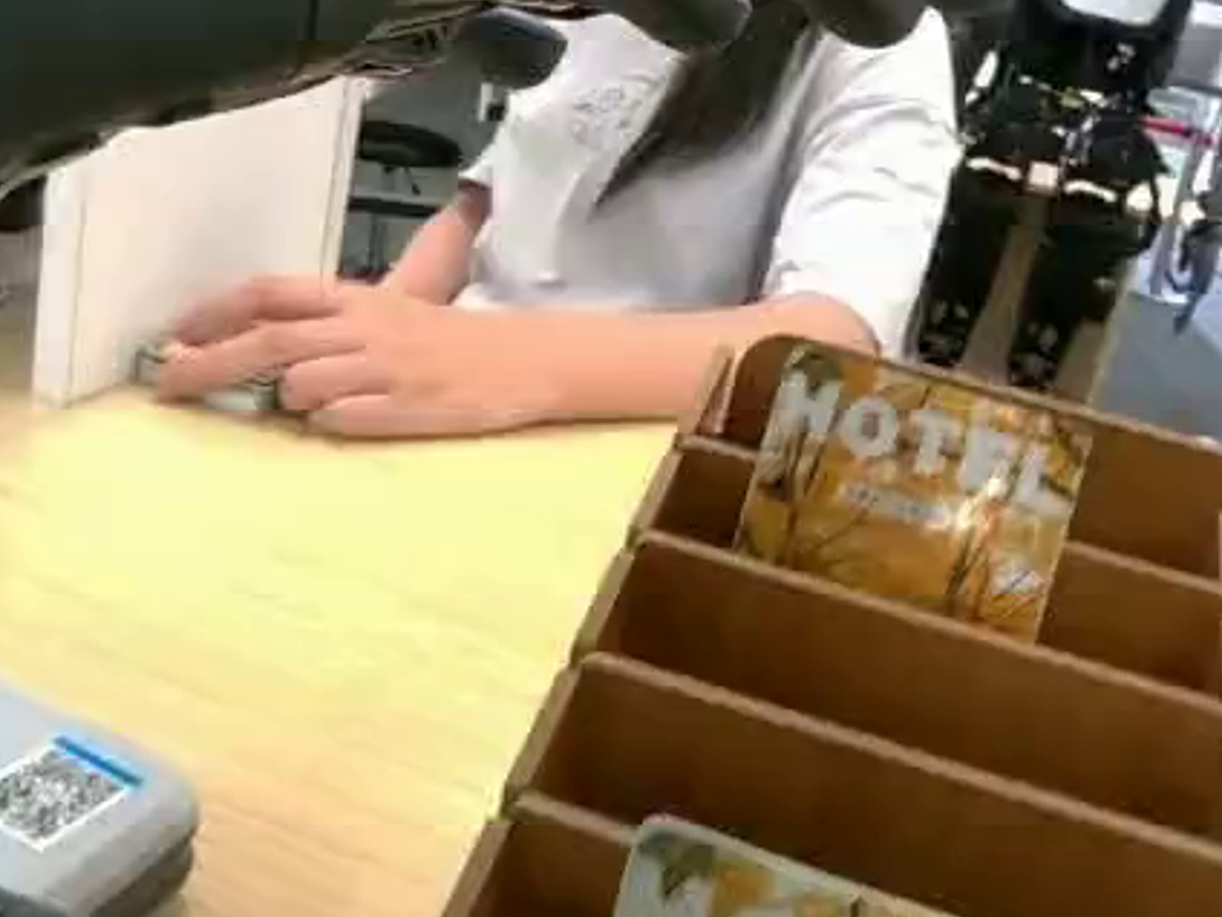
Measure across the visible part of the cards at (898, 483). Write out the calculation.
Actual size ≈ 5.4 cm
Edge pixels: (762, 444), (1066, 531)
Apparent size = √((1066 − 762)² + (531 − 444)²) = 316 px
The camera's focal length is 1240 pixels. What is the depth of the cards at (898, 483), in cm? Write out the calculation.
Distance = focal length × actual size / apparent size = 1240 × 5.4 / 316 = 21.2 cm
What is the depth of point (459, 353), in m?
0.526
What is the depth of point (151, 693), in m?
0.309
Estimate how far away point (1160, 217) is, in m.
1.981
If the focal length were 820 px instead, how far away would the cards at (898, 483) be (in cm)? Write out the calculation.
Distance = focal length × actual size / apparent size = 820 × 5.4 / 316 = 14.0 cm
